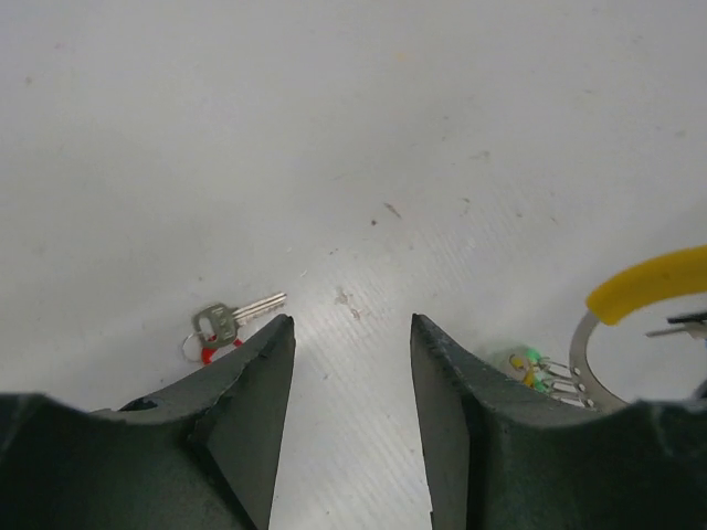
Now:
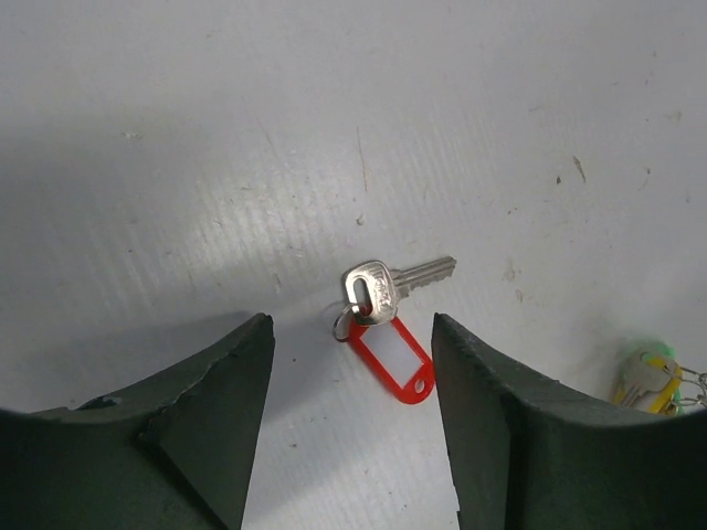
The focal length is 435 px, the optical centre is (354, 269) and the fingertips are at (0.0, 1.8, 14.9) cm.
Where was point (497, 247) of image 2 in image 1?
[324, 280]
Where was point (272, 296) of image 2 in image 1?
[140, 337]
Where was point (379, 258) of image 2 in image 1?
[220, 301]
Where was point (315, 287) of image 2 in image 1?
[172, 328]
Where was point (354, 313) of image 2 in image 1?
[204, 341]
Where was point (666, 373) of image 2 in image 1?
[523, 370]
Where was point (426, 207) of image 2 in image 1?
[254, 259]
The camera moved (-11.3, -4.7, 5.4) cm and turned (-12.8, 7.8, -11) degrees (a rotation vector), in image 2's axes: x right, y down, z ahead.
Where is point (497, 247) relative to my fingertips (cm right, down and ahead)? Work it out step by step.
In image 1: (324, 280)
Lens distortion: small
Without the rotation = (324, 280) rotated by (12.8, -7.8, 11) degrees = (270, 169)
Disparity in x = 270 − 497 = -227 px
Pixels from centre = 270 − 354 = -84 px
Depth = (focal length × move right − pixels from centre × move ahead) / disparity = (435 × (-11.3) − (-84) × 5.4) / (-227) = (-4915.5 − (-453.6)) / (-227) = -4461.9 / (-227) = 19.7 cm
Right of the camera = (x − centre x) × depth / focal length = (497 − 354) × 19.7 / 435 = 6.5 cm
Down from the camera = (y − centre y) × depth / focal length = (247 − 269) × 19.7 / 435 = -1.0 cm
From the fingertips = (right, down, depth) − fingertips = (6.5, -1.0, 19.7) − (0.0, 1.8, 14.9) = (6.5, -2.8, 4.8) cm
Between the fingers? no
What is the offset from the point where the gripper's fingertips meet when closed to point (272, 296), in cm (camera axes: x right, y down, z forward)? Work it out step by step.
In image 1: (140, 337)
Lens distortion: small
Without the rotation = (140, 337) rotated by (12.8, -7.8, 11) degrees = (60, 190)
Disparity in x = 60 − 272 = -212 px
Pixels from centre = 60 − 354 = -294 px
Depth = (focal length × move right − pixels from centre × move ahead) / disparity = (435 × (-11.3) − (-294) × 5.4) / (-212) = (-4915.5 − (-1587.6)) / (-212) = -3327.9 / (-212) = 15.7 cm
Right of the camera = (x − centre x) × depth / focal length = (272 − 354) × 15.7 / 435 = -3.0 cm
Down from the camera = (y − centre y) × depth / focal length = (296 − 269) × 15.7 / 435 = 1.0 cm
From the fingertips = (right, down, depth) − fingertips = (-3.0, 1.0, 15.7) − (0.0, 1.8, 14.9) = (-3.0, -0.8, 0.8) cm
Between the fingers? maybe
